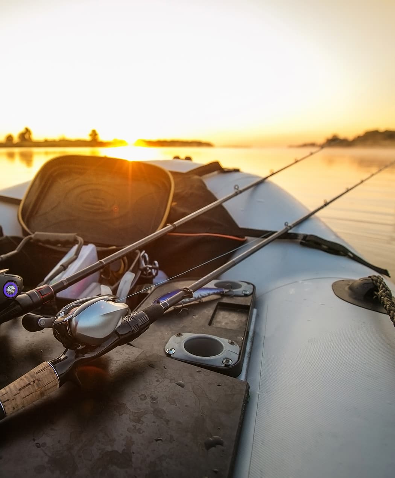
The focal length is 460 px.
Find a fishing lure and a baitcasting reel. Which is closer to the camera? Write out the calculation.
Fishing lure: at (195, 295), depth ≈ 62.3 cm
Baitcasting reel: at (82, 321), depth ≈ 42.1 cm
Depths: 42.1 < 62.3
Closer: baitcasting reel
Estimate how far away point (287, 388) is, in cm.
46.3
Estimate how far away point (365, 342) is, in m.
0.50
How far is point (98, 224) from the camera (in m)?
0.85
